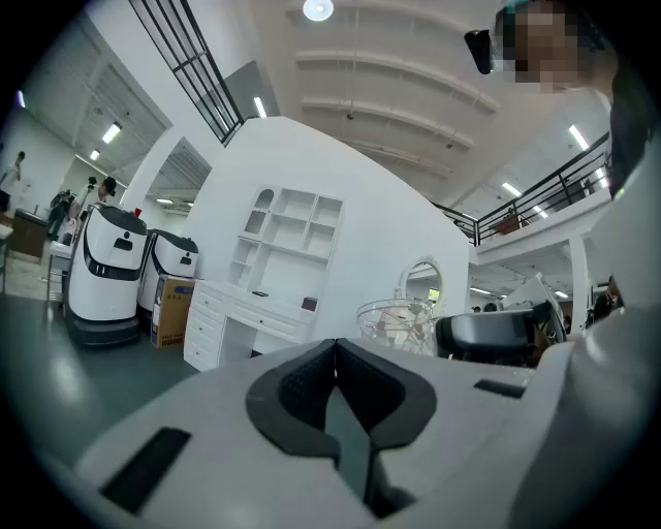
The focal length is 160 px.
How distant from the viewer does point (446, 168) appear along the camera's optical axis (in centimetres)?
246.5

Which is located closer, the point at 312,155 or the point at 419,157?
the point at 312,155

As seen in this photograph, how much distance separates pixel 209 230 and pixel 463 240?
3420 mm

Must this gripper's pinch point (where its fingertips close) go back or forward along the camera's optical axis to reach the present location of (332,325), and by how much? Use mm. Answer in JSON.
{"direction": "forward", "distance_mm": 1420}

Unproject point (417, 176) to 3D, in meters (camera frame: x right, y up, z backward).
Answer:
(1.757, 1.793, -2.718)

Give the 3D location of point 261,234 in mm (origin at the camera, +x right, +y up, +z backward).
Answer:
(-704, 299, -1482)

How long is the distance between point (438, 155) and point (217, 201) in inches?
159.42

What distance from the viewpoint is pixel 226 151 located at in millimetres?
2075

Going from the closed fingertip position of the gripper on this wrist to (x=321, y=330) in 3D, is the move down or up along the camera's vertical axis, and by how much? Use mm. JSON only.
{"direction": "down", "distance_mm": 627}

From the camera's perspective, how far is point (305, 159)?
6.194 ft

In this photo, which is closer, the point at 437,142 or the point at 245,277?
the point at 245,277

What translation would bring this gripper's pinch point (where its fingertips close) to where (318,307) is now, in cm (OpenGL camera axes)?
(-12.8, -34.5, -127.6)

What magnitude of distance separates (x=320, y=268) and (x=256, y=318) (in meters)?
0.860

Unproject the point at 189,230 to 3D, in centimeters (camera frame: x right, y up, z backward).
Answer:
(-210.9, 48.6, -182.2)

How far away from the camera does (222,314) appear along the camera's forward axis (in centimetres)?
101.2

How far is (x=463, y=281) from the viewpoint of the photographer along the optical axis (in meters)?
1.619

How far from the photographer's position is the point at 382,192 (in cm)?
179.3

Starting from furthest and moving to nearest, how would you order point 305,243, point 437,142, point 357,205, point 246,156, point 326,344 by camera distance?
point 437,142 → point 246,156 → point 357,205 → point 305,243 → point 326,344

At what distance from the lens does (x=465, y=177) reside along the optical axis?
248.7 centimetres

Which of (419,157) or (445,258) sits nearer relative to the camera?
(445,258)

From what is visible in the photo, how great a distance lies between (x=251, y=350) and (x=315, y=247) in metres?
1.359

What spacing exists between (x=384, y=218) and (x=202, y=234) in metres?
2.412

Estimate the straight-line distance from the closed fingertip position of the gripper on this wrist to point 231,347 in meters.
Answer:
1.494

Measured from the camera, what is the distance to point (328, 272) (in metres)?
1.464

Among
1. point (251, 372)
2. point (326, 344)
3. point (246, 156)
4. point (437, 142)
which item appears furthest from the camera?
point (437, 142)

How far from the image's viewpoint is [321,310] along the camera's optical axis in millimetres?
1559

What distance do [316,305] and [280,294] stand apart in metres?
0.501
